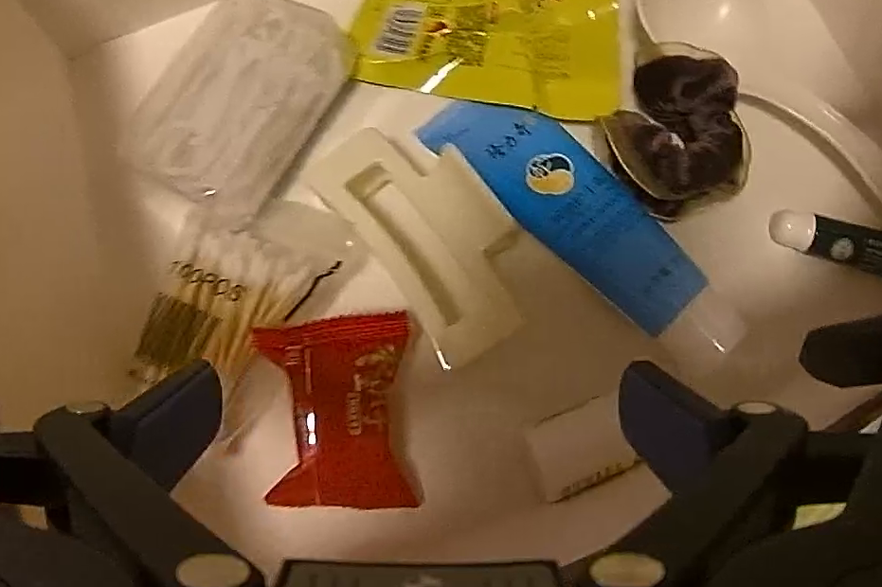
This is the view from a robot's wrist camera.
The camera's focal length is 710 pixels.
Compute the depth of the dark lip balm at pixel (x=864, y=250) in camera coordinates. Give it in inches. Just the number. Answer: 10
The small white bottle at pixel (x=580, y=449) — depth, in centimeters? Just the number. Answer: 22
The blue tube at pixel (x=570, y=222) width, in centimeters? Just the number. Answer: 4
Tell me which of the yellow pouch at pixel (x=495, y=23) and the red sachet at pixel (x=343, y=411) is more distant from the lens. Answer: yellow pouch
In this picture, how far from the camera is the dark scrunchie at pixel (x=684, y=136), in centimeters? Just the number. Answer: 24
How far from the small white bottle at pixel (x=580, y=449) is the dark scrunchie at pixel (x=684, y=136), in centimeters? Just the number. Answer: 11
